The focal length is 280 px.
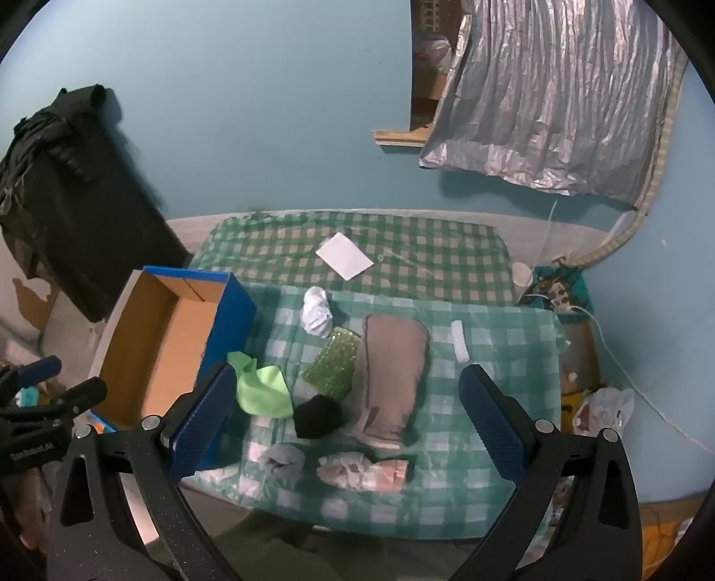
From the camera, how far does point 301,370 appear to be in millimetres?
423

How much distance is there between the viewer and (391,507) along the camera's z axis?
0.297m

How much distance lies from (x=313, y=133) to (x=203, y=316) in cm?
60.9

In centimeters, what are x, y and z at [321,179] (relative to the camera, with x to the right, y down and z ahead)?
(-8.5, -37.9, 89.6)

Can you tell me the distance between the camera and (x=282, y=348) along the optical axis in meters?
0.446

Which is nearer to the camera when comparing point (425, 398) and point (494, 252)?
point (425, 398)

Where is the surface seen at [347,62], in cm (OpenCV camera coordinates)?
(0.4, -58.3, 53.0)

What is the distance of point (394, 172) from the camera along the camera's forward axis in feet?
2.752

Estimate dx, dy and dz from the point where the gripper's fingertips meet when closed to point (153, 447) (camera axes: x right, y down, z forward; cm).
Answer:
(-5.5, 0.8, -7.6)

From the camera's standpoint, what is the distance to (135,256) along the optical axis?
941 mm

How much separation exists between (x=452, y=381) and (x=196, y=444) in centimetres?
39.6

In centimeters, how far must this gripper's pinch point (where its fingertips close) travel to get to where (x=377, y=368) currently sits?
26.3

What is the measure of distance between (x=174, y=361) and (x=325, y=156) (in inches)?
28.50

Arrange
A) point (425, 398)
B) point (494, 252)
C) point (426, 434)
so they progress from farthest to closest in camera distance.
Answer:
point (494, 252), point (425, 398), point (426, 434)

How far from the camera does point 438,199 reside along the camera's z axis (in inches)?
35.76

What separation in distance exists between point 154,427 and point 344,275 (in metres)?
0.841

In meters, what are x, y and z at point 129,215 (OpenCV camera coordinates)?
(-0.918, -0.313, 0.869)

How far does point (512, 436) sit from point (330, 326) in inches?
15.08

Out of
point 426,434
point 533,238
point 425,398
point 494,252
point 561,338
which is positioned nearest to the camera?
point 426,434

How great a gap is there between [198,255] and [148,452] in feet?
3.831

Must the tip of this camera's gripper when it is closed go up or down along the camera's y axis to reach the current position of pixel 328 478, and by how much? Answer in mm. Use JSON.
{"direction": "down", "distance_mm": 207}

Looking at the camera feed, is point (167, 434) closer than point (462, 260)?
Yes

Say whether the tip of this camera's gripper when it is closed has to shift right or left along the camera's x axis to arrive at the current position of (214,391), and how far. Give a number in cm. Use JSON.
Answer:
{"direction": "left", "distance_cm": 5.0}

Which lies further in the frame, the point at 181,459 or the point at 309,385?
the point at 309,385

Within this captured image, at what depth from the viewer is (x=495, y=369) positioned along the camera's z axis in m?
0.389

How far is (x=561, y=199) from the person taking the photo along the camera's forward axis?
77.4 centimetres

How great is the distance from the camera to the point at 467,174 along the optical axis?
0.793 meters
